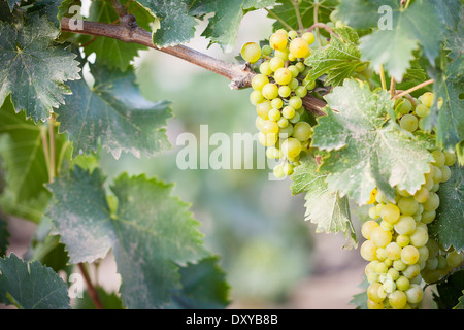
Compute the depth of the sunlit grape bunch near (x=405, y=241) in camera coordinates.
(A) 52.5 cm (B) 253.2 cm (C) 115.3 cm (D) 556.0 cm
A

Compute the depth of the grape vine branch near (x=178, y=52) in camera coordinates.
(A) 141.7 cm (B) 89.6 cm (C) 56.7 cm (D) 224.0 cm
C

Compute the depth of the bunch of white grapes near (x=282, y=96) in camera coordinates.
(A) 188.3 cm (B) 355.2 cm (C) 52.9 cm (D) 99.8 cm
C

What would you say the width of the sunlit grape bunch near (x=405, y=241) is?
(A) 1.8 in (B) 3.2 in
B

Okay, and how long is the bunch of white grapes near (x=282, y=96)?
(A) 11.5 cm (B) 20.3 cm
A

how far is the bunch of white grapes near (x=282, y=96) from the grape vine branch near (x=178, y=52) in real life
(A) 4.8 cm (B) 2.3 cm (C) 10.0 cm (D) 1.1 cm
C

